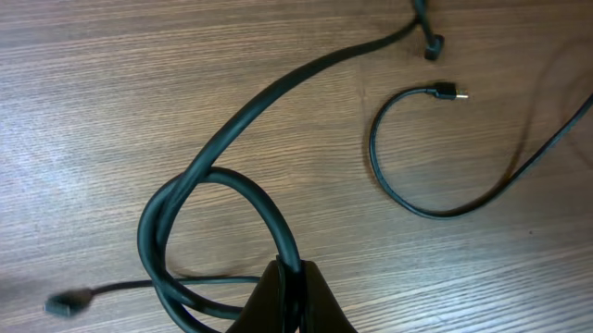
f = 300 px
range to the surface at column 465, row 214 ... 293 millimetres.
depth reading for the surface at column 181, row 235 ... 257 millimetres.
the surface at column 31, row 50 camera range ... 236 millimetres.
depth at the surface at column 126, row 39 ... 245 millimetres.
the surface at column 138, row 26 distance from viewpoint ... 246 millimetres.
